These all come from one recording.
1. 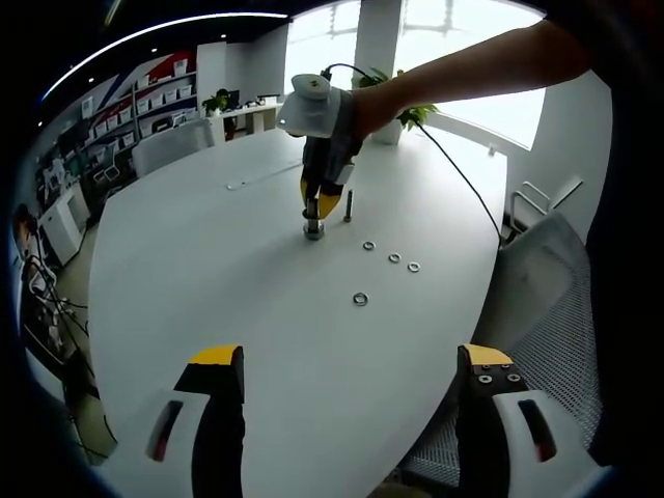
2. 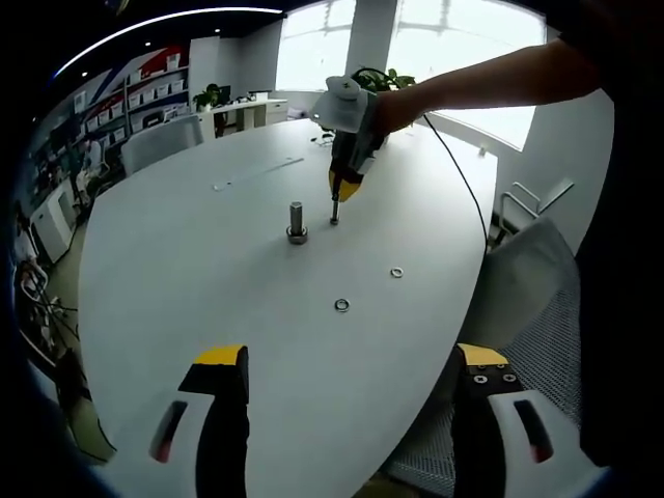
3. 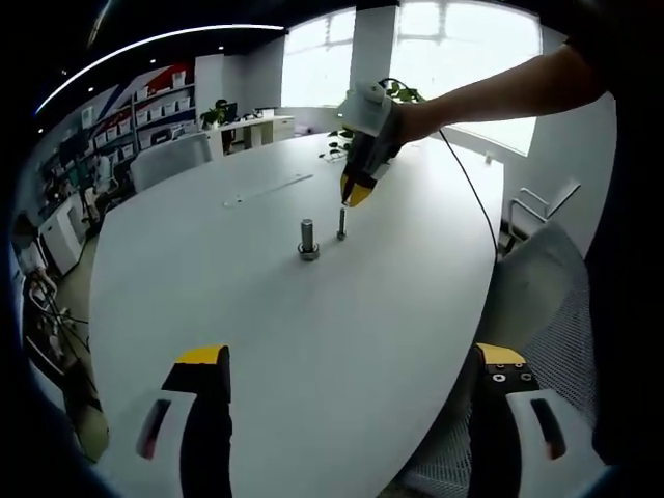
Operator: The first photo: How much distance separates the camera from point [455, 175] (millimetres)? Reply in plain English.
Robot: Maybe 676 mm.
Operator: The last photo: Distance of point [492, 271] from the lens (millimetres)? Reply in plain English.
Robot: I'd say 358 mm.
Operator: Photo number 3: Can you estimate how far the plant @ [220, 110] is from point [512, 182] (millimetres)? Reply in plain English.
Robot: I'd say 3655 mm.
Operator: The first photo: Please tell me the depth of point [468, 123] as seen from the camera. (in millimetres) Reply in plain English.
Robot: About 1785 mm from the camera.
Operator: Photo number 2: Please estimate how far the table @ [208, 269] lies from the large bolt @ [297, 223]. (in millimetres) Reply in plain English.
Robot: I get 156 mm.
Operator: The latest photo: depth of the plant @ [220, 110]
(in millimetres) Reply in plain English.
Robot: Roughly 2146 mm from the viewpoint.
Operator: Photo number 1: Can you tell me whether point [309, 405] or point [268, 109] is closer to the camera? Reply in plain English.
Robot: The closer one is point [309, 405].
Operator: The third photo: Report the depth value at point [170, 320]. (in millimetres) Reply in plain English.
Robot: 234 mm from the camera.
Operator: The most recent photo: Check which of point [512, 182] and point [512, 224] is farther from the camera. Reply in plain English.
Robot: Point [512, 182] is further.
